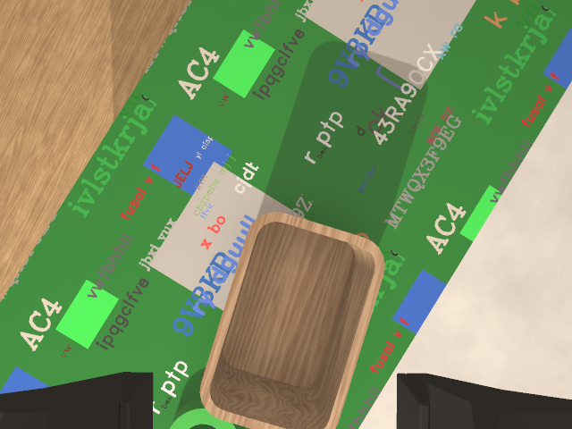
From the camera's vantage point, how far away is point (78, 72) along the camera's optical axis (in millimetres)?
1235

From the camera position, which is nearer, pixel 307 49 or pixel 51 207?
pixel 307 49

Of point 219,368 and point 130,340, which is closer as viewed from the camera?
point 219,368

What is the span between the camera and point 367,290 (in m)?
0.282

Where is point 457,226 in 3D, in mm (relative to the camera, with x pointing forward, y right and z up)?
(362, 138, -10)

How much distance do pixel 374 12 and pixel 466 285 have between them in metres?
0.231

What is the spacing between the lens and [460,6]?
1.187 feet

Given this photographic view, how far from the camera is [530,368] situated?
0.364 m

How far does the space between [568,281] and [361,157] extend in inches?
7.76

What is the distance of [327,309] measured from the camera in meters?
0.356

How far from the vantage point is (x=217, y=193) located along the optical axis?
0.356 m

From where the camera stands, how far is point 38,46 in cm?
123.2

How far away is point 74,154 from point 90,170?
0.989m

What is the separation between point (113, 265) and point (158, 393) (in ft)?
0.351

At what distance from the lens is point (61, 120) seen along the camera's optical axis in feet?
4.048

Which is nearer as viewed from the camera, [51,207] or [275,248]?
[275,248]

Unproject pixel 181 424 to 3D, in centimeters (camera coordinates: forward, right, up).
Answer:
(33.7, -7.8, -15.8)
